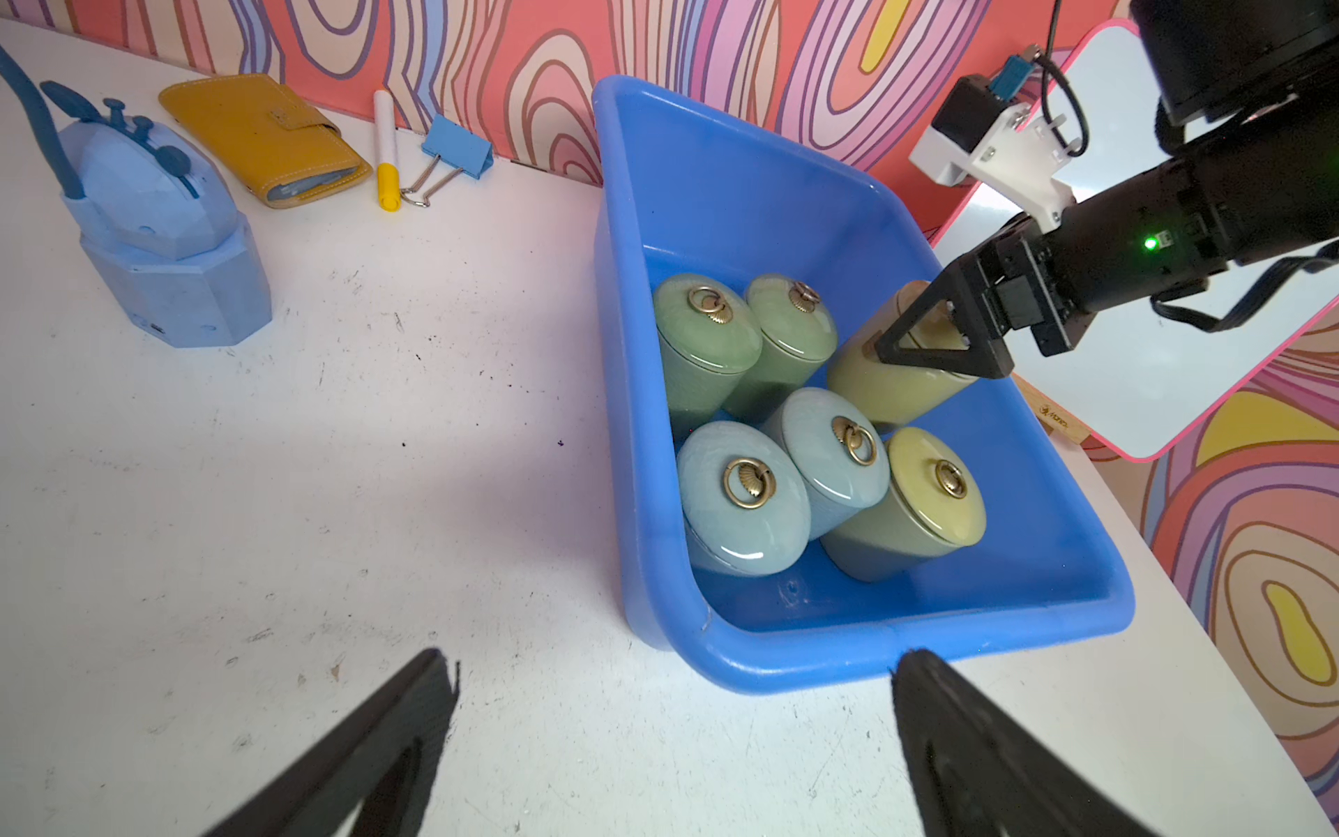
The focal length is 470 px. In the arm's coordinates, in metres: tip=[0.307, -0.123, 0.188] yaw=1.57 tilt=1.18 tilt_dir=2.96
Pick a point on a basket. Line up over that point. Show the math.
Basket: at (797, 663)
Where the gripper would land: (527, 753)
Error right in the picture ≈ 0.070 m
Error up in the picture ≈ 0.017 m
Picture right, in the arm's axes = (cos(yaw), sin(yaw)) = (cos(1.57), sin(1.57)) = (0.001, 1.000)
Picture up, in the arm's axes = (-sin(yaw), cos(yaw)) = (-1.000, 0.001)
Move = error right * picture right + error up * picture up = 0.070 * (0.001, 1.000) + 0.017 * (-1.000, 0.001) = (-0.017, 0.070) m
Target = tip + move = (0.307, -0.123) + (-0.017, 0.070) = (0.290, -0.053) m
Distance to move = sqrt((-0.017)^2 + 0.070^2) = 0.072 m
Lined up before the move (within 0.02 m)? 0.072 >= 0.02, so no
